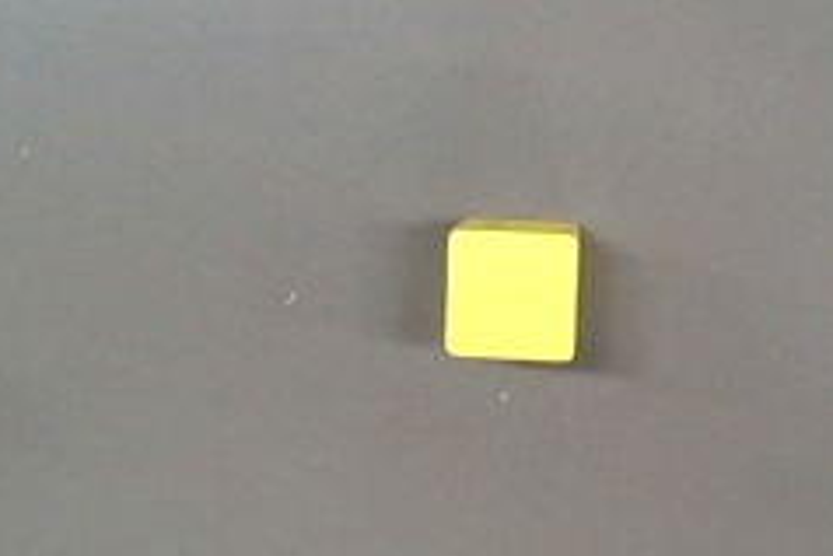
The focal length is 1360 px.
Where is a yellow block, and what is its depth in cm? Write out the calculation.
Pixel: (512, 271)
Endpoints: (509, 357), (515, 221)
Size in pixels = sqrt((515 - 509)**2 + (357 - 221)**2) = 136 px
True size ~ 5.3 cm
Depth = focal length * true size / size in pixels = 1360 * 5.3 / 136 = 53.0 cm
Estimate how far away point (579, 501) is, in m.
0.576
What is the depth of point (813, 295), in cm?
56.0
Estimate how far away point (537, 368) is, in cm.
57.3
